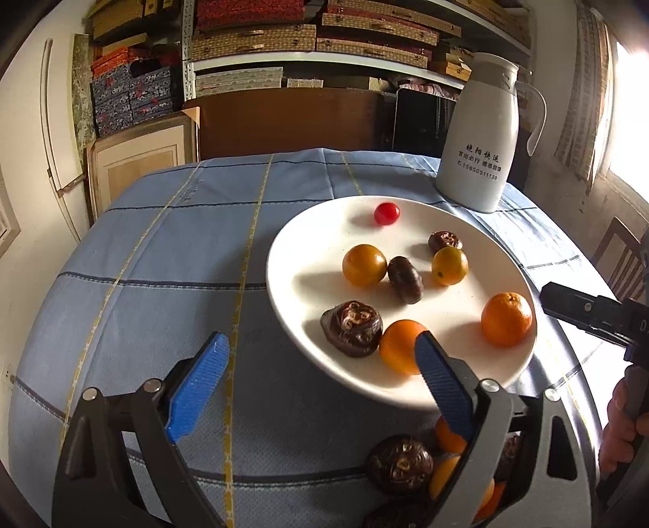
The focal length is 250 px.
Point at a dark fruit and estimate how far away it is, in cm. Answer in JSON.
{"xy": [351, 328], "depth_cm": 16.0}
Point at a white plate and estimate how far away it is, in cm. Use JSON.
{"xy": [308, 227], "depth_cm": 25.2}
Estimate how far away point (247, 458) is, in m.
0.117
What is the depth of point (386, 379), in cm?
14.8
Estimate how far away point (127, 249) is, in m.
0.253
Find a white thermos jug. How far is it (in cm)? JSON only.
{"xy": [481, 133], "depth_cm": 30.8}
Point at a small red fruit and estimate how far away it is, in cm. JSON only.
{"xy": [385, 213], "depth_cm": 27.8}
